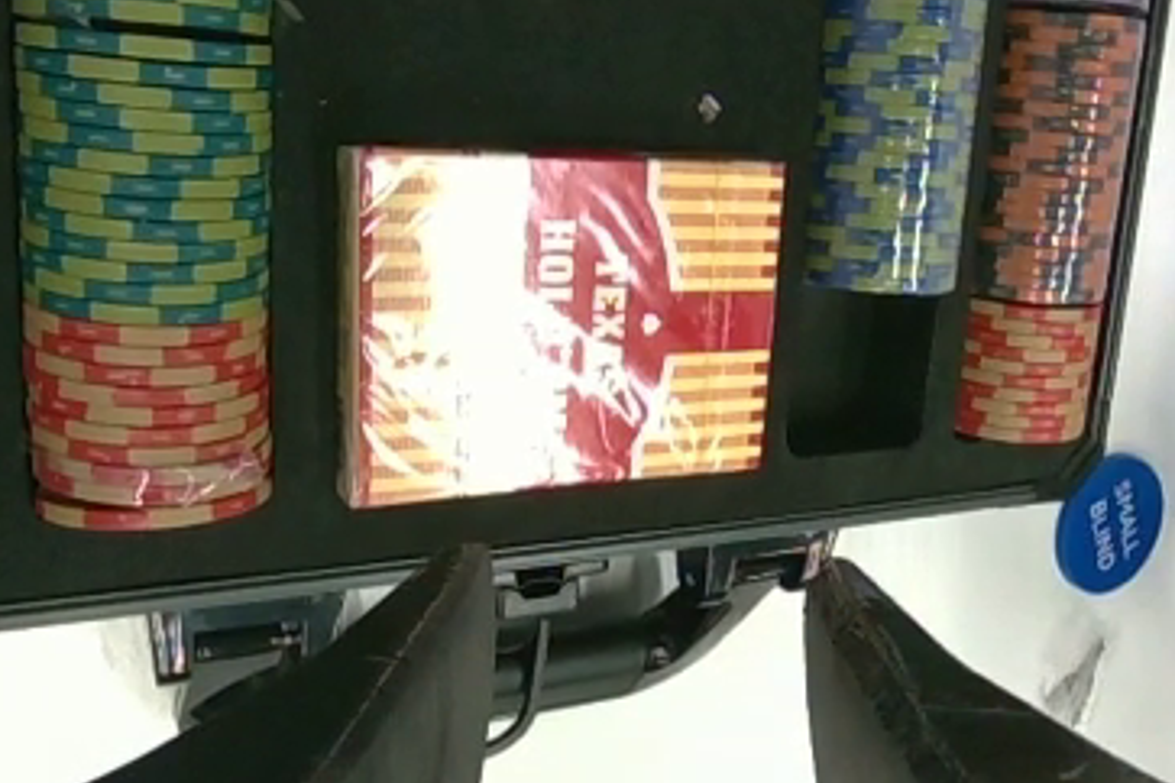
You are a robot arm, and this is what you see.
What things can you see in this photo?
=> There are stacks of coloured poker chips, shiny wrapped playing cards, a black case, a blue small blind button and two dark gripper fingers.
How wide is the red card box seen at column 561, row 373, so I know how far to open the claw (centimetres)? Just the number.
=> 6.3
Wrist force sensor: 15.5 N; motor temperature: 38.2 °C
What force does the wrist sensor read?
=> The wrist force sensor reads 15.5 N.
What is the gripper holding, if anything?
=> The gripper isn't holding anything.
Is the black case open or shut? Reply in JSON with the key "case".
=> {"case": "open"}
